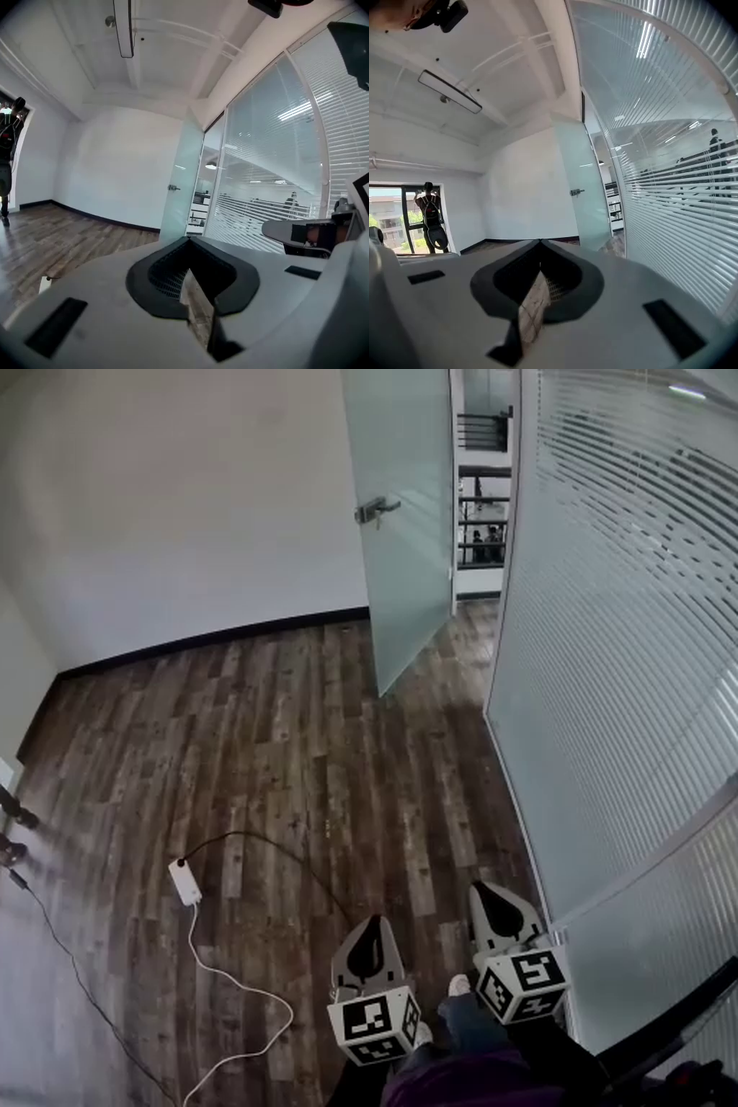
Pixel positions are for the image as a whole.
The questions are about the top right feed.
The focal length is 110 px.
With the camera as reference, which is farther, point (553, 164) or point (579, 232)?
point (553, 164)

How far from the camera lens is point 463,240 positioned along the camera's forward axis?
200.9cm

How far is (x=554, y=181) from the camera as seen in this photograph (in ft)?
7.313

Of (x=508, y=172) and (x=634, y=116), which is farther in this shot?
(x=508, y=172)

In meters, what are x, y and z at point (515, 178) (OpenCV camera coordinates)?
(-0.884, -0.145, 2.444)

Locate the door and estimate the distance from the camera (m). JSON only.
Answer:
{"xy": [582, 187], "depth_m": 1.553}

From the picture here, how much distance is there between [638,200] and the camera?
29.37 inches

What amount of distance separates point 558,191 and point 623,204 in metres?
1.313

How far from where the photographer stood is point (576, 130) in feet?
5.943

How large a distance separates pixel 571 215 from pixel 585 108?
200.5 cm

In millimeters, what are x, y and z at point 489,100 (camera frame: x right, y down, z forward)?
(-1388, -1913, 1839)

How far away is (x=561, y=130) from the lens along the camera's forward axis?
5.053 ft

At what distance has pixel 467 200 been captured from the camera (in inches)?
93.99

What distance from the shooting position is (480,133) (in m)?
2.663

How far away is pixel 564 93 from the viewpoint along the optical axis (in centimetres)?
227.9

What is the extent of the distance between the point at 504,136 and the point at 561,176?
6.065 ft

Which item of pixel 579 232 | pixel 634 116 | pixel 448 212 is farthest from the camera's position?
pixel 448 212

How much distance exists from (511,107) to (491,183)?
6.817 ft
